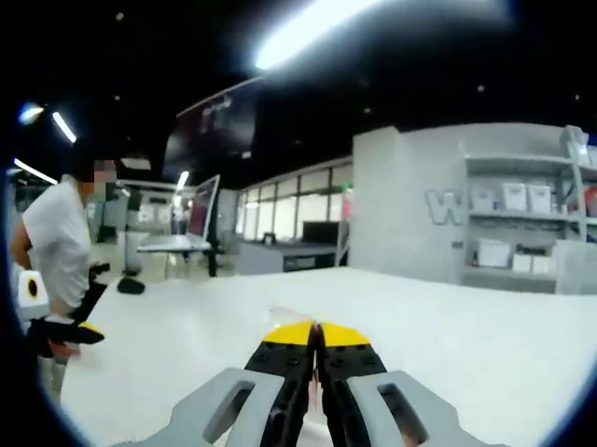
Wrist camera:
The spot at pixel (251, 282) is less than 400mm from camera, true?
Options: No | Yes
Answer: No
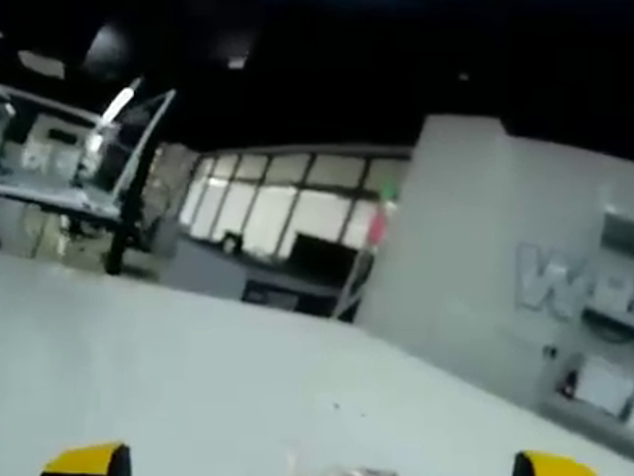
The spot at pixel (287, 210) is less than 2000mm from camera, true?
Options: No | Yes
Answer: No
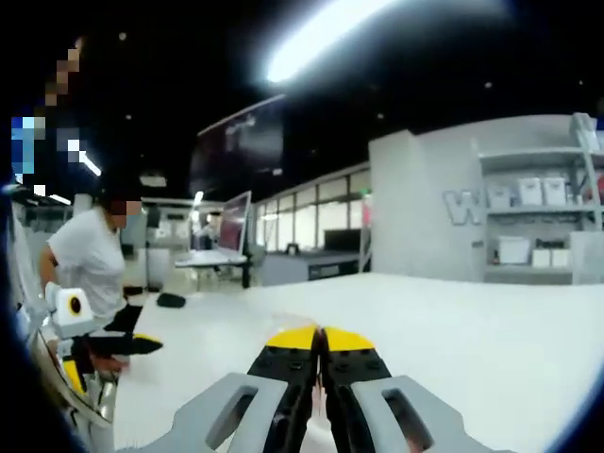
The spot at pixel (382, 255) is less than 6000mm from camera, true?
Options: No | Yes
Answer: Yes
